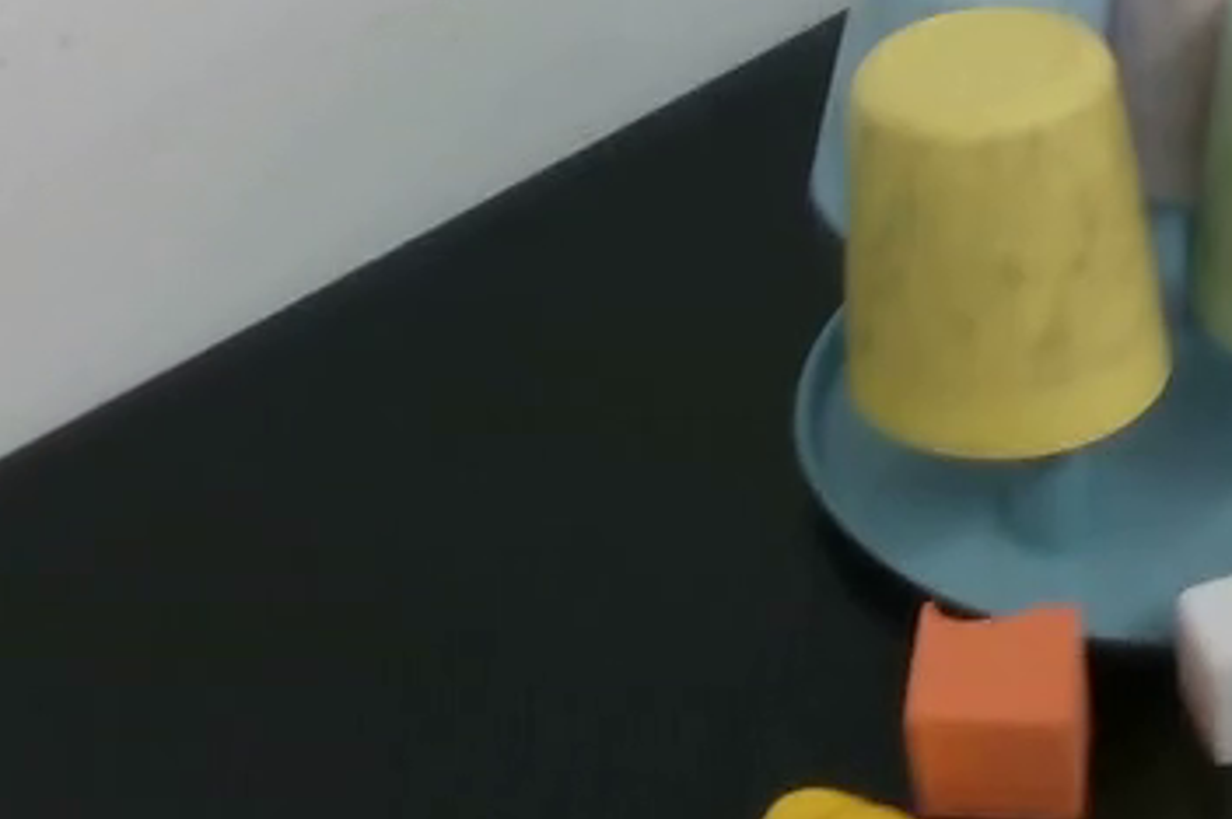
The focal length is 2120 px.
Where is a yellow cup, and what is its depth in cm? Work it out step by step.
Position in the image: (1009, 334)
Endpoints: (1006, 12), (1006, 456)
Span in pixels = 456 - 12 = 444 px
Physical span: about 10.6 cm
Depth = focal length * physical span / span in pixels = 2120 * 10.6 / 444 = 50.6 cm
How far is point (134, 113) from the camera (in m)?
0.676
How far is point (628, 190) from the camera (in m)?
0.766
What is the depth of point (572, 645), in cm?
57.8
